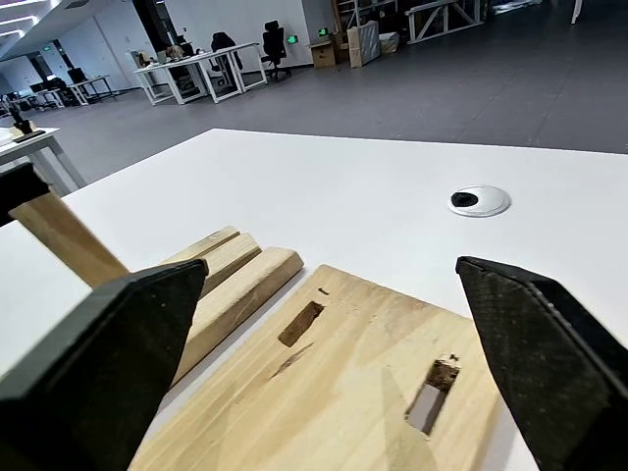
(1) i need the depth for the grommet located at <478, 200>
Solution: 0.299 metres
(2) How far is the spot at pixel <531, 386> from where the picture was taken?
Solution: 0.066 metres
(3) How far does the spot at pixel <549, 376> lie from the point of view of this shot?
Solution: 0.061 metres
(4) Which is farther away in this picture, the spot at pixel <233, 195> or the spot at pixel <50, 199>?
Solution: the spot at pixel <233, 195>
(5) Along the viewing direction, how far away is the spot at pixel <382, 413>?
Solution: 0.141 metres
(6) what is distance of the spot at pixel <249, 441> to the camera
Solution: 0.146 metres
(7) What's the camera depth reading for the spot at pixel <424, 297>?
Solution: 0.222 metres
